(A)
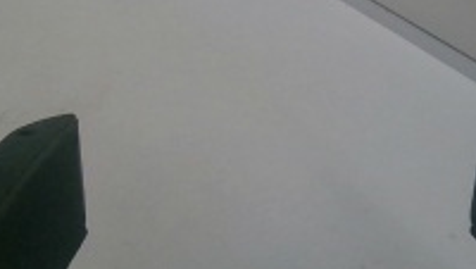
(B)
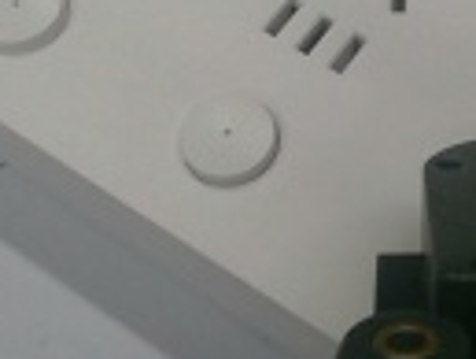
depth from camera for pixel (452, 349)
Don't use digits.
Three inches
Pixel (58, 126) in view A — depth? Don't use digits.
Three inches
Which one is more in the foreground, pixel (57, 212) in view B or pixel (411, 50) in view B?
Pixel (411, 50) in view B
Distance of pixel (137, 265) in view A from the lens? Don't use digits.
Six inches
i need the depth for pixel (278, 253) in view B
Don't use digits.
Four inches
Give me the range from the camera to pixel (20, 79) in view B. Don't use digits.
Five inches
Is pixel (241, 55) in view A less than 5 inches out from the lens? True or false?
False
